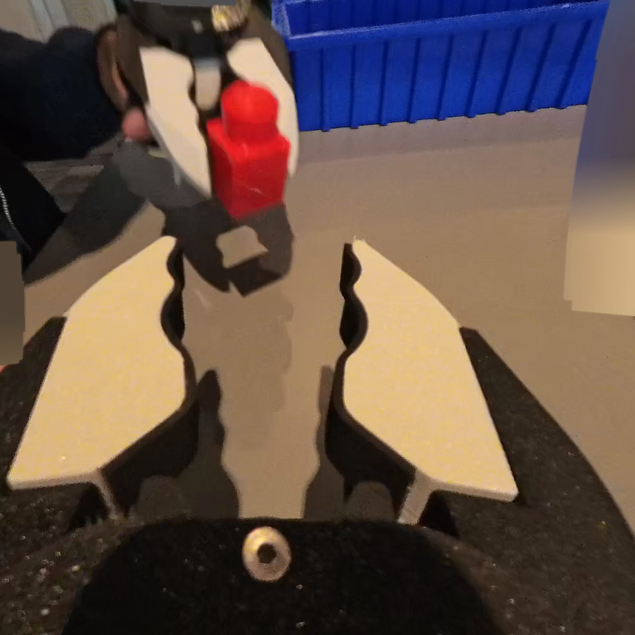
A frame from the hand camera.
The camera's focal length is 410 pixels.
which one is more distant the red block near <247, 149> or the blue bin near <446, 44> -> the blue bin
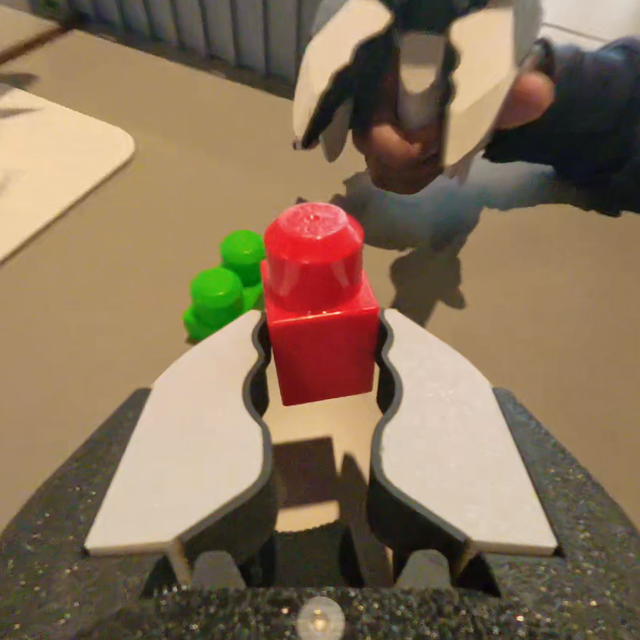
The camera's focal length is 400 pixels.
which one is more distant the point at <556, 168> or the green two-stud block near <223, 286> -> the point at <556, 168>
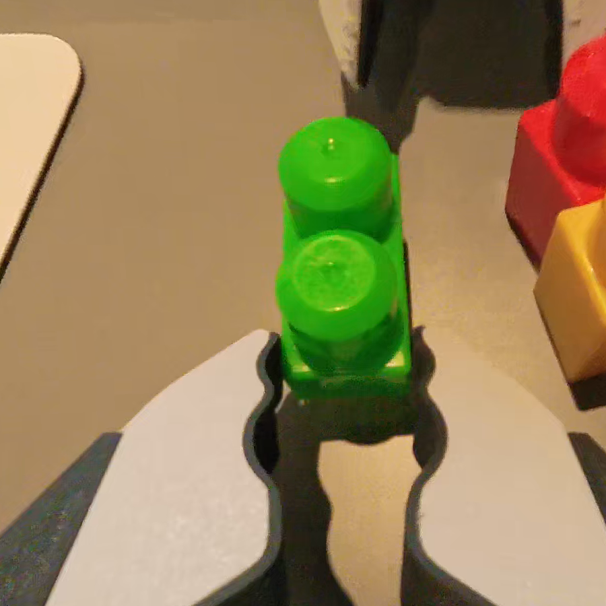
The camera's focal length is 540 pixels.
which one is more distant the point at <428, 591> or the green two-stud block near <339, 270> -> the green two-stud block near <339, 270>
